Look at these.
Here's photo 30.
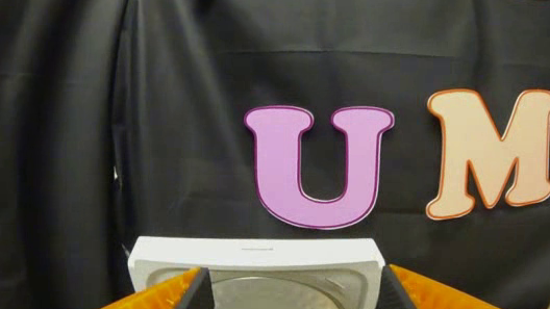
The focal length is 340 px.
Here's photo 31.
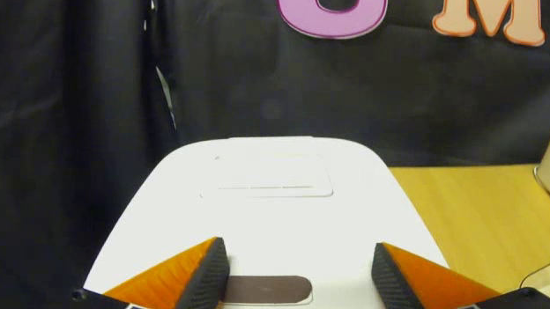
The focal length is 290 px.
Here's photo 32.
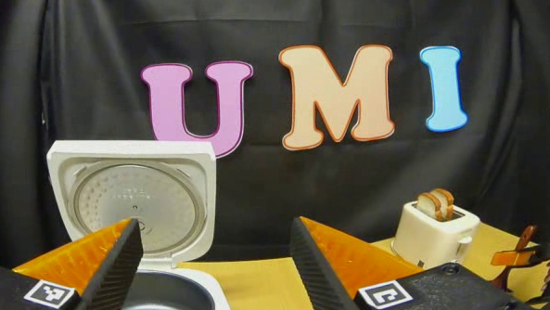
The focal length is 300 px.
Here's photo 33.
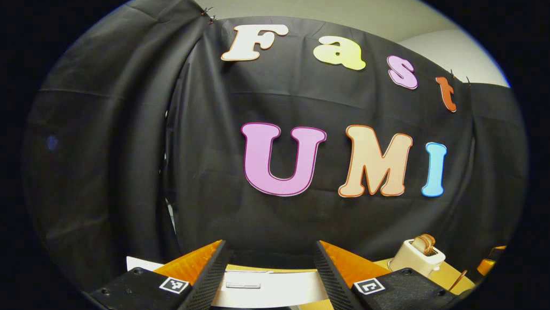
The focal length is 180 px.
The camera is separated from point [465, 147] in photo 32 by 80.7 cm.
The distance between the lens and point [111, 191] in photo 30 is 65.9 cm.
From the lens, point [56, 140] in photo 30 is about 53.3 cm away.
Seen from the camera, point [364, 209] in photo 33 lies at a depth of 56.1 cm.
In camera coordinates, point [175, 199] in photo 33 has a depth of 57.3 cm.
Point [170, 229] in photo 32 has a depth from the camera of 42.4 cm.
